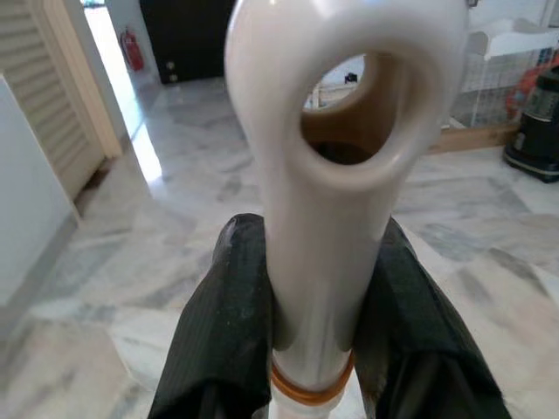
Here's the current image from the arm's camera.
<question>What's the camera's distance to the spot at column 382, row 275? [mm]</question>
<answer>72 mm</answer>
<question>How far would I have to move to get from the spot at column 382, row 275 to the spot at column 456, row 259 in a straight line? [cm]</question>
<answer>118.1 cm</answer>
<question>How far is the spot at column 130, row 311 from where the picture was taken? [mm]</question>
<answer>1065 mm</answer>
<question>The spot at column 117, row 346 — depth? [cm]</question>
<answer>96.6 cm</answer>
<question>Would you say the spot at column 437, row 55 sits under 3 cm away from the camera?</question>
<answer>No</answer>
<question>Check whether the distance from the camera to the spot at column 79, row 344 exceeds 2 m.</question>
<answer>No</answer>
